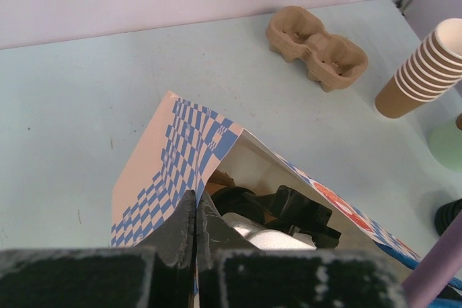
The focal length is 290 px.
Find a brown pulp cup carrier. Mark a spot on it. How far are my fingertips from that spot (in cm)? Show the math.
Where the fingertips would meet: pixel (196, 197), depth ≈ 14.9 cm
Brown pulp cup carrier: pixel (335, 60), depth ≈ 61.8 cm
Ahead = object depth − fingertip depth = 61.8 − 14.9 = 46.9 cm
Right of the fingertips ≈ 29.4 cm
Down from the fingertips ≈ -23.8 cm
Total distance = √(ahead² + right² + down²) = √(46.9² + 29.4² + (-23.8)²) = 60.3 cm
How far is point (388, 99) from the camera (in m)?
0.575
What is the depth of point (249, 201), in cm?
28.3
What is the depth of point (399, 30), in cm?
72.7
